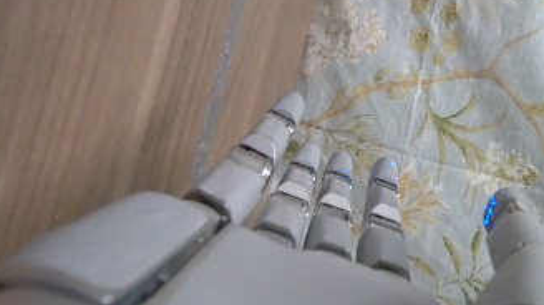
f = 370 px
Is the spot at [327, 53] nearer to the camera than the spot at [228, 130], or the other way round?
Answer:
The spot at [228, 130] is in front.
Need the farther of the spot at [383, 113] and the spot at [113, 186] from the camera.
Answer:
I think the spot at [383, 113].
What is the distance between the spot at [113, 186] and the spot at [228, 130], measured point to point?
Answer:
Looks like 5.3 inches.
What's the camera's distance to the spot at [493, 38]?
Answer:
I'd say 18.2 inches.
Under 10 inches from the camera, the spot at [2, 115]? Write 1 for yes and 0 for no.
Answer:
1
